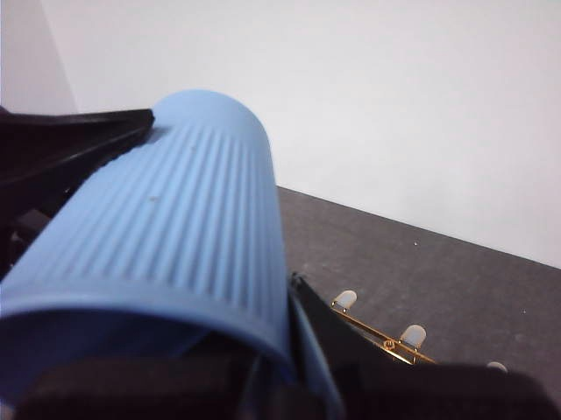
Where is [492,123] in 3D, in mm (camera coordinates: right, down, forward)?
(323, -134, 627)

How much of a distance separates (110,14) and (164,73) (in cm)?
19.1

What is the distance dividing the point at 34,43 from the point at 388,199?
1111mm

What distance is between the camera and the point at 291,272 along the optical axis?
71.2 cm

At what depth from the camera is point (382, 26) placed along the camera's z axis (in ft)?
2.119

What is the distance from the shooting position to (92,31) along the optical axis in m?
1.051

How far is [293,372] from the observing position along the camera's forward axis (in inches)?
3.74

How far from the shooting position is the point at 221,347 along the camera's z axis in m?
0.084

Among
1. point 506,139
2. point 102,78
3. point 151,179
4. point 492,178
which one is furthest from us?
point 102,78

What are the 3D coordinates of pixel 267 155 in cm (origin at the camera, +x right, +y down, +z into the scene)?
(-0.8, -2.1, 15.6)

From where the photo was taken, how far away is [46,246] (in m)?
0.093

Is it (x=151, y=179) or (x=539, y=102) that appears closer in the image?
(x=151, y=179)

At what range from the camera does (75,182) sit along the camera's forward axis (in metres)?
0.123

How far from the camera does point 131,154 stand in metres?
0.125

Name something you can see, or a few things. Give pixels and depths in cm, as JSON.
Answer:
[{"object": "cup rack", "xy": [412, 335], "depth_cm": 40.5}]

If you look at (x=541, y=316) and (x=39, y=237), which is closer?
(x=39, y=237)

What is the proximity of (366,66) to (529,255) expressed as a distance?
44.1cm
